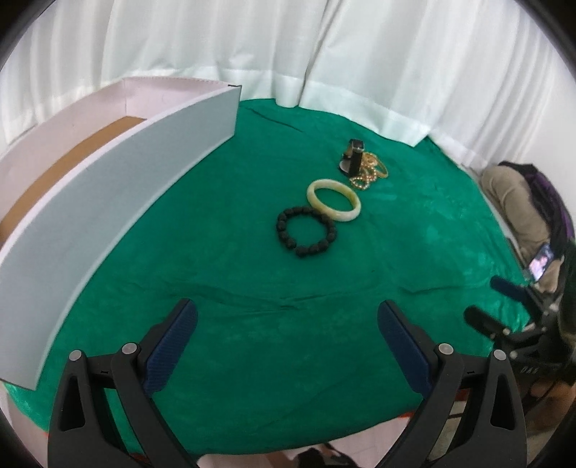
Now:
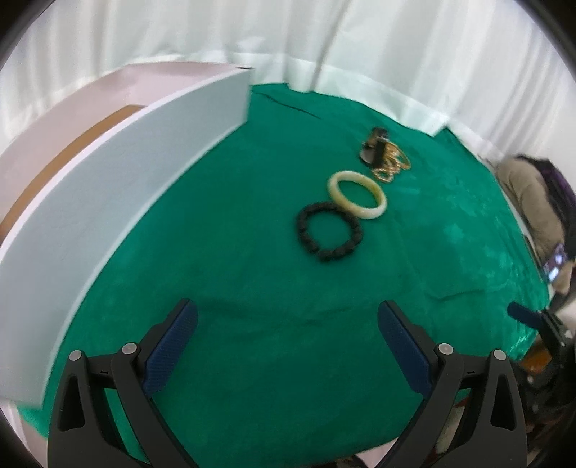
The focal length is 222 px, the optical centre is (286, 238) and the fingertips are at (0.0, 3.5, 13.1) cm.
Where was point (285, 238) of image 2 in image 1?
[265, 237]
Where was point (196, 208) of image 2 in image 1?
[187, 212]
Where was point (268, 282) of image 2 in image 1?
[249, 273]
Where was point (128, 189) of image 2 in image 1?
[128, 193]
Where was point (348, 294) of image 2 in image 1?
[322, 285]
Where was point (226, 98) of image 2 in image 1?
[217, 113]
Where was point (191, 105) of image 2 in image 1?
[186, 120]
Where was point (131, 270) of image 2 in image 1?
[128, 264]
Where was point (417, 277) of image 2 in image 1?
[390, 272]
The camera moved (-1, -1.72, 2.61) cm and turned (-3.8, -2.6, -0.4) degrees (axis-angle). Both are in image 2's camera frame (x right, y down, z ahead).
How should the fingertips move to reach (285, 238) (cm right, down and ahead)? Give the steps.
Same point in image 1: (265, 237)
Lens distortion: small
With the camera's turn undone = (265, 237) rotated by (3.8, 2.6, 0.4) degrees = (275, 222)
Parallax in y = 222 - 238 = -16 px
Pixels from centre = 222 - 238 = -16 px
Depth = (focal length * move down - pixels from centre * move ahead) / parallax = (222 * (-1.72) - (-16) * 2.61) / (-16) = (-381.84 - (-41.76)) / (-16) = -340.08 / (-16) = 21.3 cm
Right of the camera = (x - centre x) * depth / focal length = (285 - 286) * 21.3 / 222 = -0.1 cm
Down from the camera = (y - centre y) * depth / focal length = (238 - 238) * 21.3 / 222 = 0.0 cm
Offset = (right, down, depth) - fingertips = (-0.1, 0.0, 21.3) - (0.0, 3.5, 13.1) = (-0.1, -3.5, 8.2) cm
Between the fingers? no
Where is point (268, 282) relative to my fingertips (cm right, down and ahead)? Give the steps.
Same point in image 1: (249, 273)
Lens distortion: small
With the camera's turn undone = (249, 273) rotated by (3.8, 2.6, 0.4) degrees = (259, 258)
Parallax in y = 258 - 282 = -24 px
Pixels from centre = 258 - 238 = 20 px
Depth = (focal length * move down - pixels from centre * move ahead) / parallax = (222 * (-1.72) - 20 * 2.61) / (-24) = (-381.84 - 52.2) / (-24) = -434.04 / (-24) = 18.1 cm
Right of the camera = (x - centre x) * depth / focal length = (268 - 286) * 18.1 / 222 = -1.5 cm
Down from the camera = (y - centre y) * depth / focal length = (282 - 238) * 18.1 / 222 = 3.6 cm
Offset = (right, down, depth) - fingertips = (-1.5, 3.6, 18.1) - (0.0, 3.5, 13.1) = (-1.5, 0.1, 5.0) cm
Between the fingers? no
